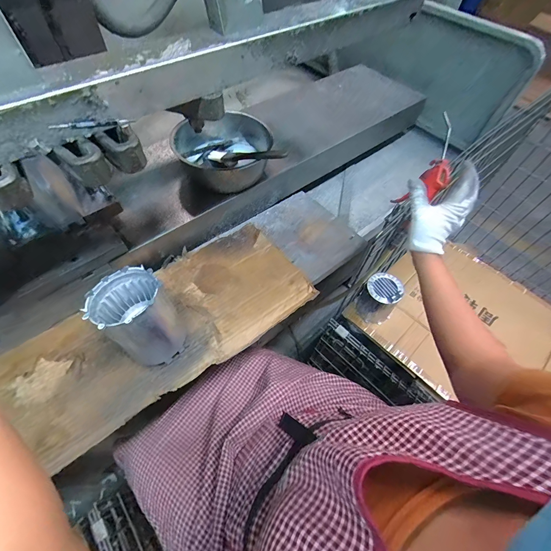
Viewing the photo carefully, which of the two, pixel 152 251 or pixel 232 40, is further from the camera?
pixel 152 251

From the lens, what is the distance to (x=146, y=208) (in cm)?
56.4

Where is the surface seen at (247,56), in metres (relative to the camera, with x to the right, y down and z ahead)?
(-0.031, -0.242, 0.326)

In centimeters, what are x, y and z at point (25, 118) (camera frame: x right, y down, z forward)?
(-20.0, -12.6, 23.6)

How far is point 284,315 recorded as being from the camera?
1.631ft

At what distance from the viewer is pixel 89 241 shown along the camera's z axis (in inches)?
19.14

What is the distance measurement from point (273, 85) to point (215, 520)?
3.811 ft

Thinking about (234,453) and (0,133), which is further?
(234,453)

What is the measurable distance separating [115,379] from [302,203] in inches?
19.27

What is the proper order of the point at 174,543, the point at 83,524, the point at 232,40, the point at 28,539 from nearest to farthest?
the point at 28,539 < the point at 232,40 < the point at 174,543 < the point at 83,524

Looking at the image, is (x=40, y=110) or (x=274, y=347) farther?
(x=274, y=347)

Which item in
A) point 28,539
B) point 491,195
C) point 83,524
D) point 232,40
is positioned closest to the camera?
point 28,539

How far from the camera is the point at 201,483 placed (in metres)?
0.478

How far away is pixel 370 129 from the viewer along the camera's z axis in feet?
2.566

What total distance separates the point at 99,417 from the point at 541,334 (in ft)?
3.335

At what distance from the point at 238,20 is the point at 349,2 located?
0.184m

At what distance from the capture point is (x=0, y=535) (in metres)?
0.214

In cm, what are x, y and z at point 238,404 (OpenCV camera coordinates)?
(-7.4, 25.7, 58.6)

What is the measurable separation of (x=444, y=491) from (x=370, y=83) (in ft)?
3.161

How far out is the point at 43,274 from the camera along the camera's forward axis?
1.492 ft

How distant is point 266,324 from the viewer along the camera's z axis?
491 mm

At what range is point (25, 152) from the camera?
0.250 meters

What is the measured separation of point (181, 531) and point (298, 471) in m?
0.287
